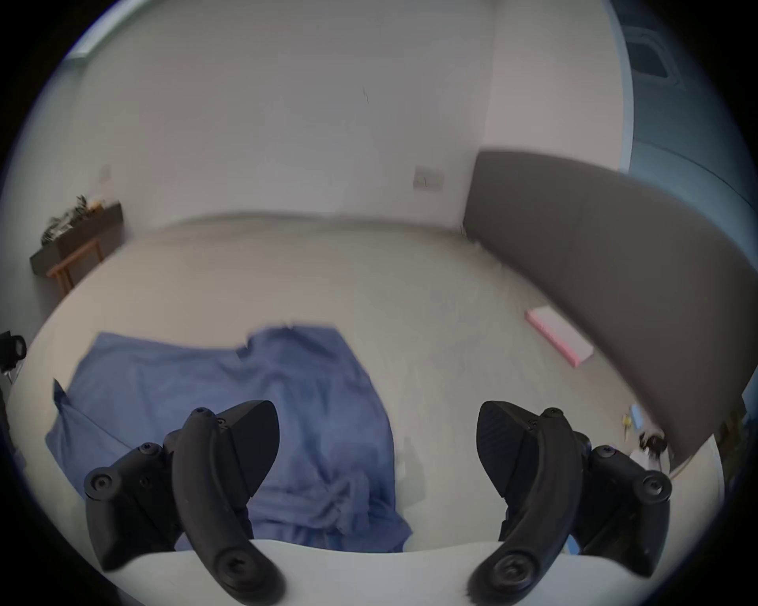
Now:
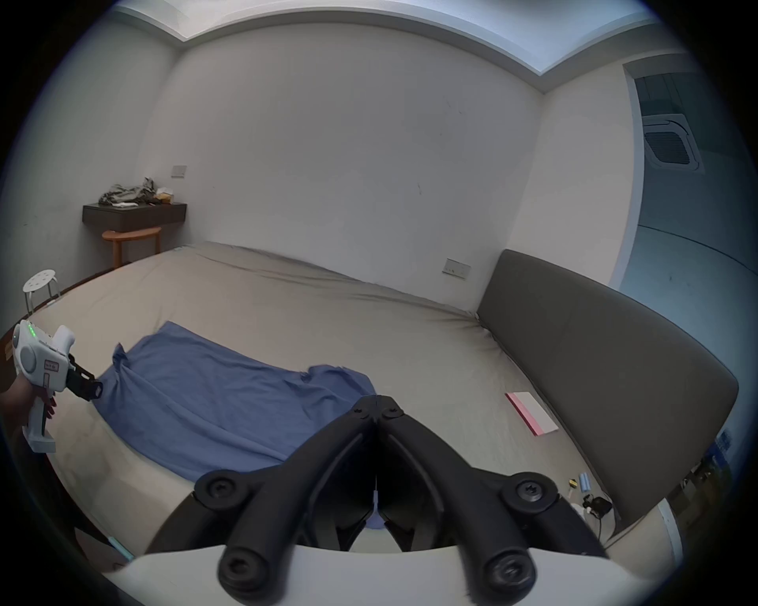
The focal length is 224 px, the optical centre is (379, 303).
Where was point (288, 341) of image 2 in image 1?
[227, 307]
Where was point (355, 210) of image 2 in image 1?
[294, 138]
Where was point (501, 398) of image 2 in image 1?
[521, 322]
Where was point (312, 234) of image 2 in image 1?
[253, 180]
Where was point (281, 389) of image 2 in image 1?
[215, 378]
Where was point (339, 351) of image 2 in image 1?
[294, 302]
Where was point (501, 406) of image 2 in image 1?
[524, 330]
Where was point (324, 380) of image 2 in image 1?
[267, 351]
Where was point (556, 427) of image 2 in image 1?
[591, 349]
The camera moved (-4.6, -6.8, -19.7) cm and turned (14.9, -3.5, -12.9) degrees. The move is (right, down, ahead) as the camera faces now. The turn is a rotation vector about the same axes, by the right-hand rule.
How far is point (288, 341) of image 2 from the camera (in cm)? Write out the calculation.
Match in image 1: (227, 307)
Lens distortion: too large to triangulate
Depth by eye ≈ 63.8 cm
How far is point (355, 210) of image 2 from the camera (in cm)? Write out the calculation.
Match in image 1: (294, 138)
Lens distortion: too large to triangulate
Depth by eye ≈ 124.8 cm
